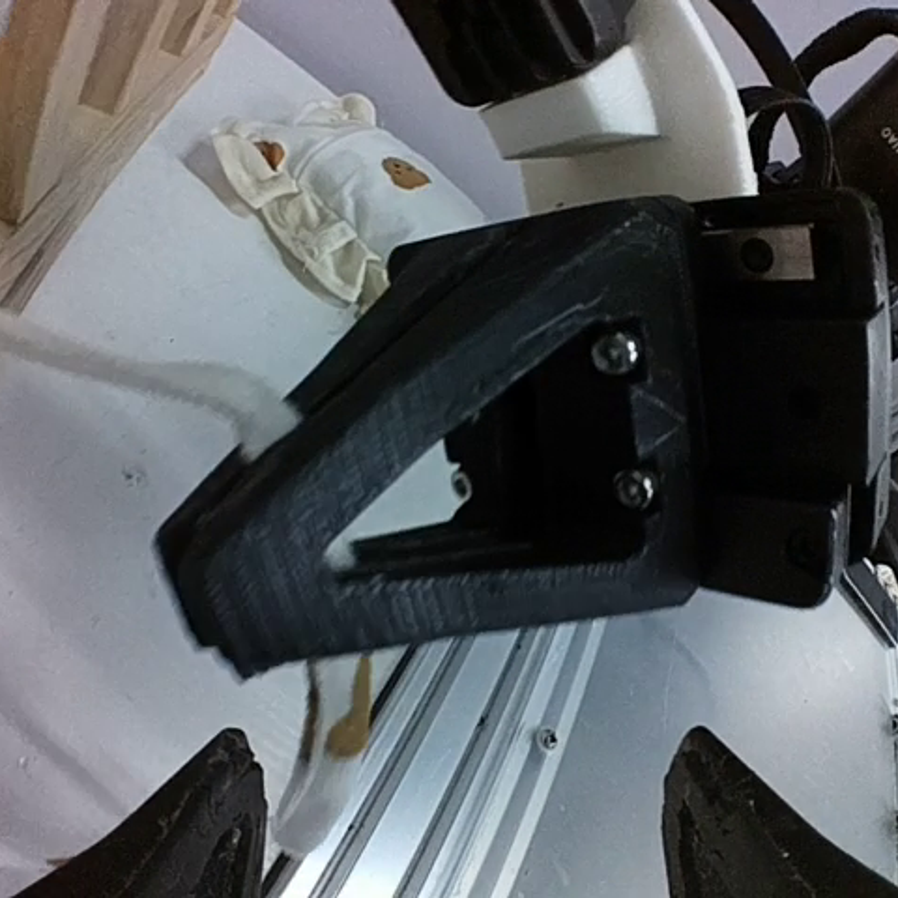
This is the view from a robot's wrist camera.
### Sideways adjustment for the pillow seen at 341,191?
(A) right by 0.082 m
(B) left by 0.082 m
(B)

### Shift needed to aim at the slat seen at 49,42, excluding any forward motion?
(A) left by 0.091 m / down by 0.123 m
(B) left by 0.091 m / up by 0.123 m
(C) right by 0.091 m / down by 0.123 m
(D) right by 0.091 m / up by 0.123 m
(B)

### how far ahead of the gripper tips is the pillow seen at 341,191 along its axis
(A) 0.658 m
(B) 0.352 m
(B)

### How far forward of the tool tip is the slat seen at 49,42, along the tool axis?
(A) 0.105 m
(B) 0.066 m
(B)

